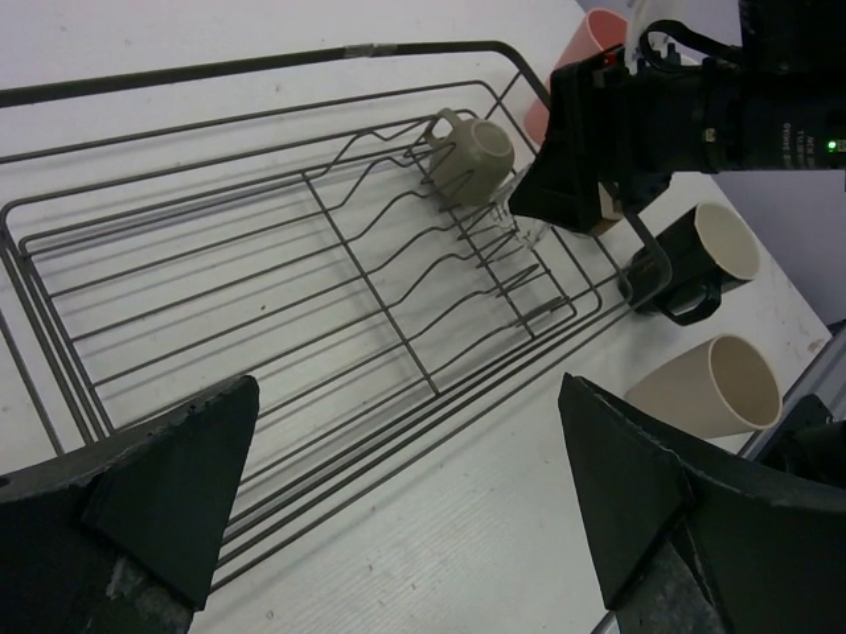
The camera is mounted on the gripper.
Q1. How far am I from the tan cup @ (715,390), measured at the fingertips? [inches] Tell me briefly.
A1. It's 12.8 inches.

